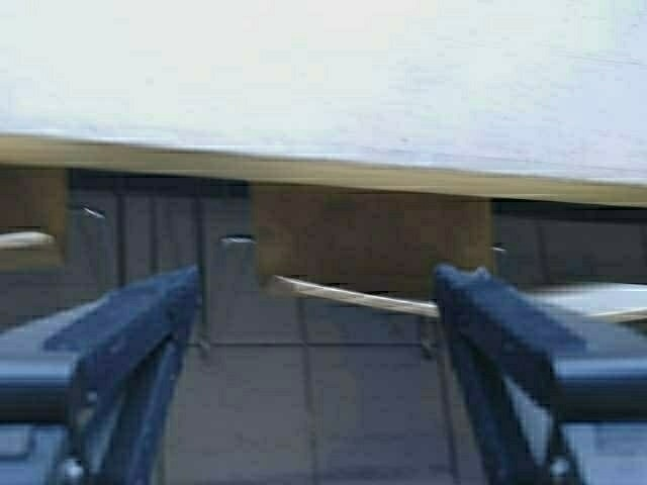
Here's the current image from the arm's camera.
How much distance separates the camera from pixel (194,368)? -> I'd estimate 4 ft.
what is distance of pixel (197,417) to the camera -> Around 4 ft.
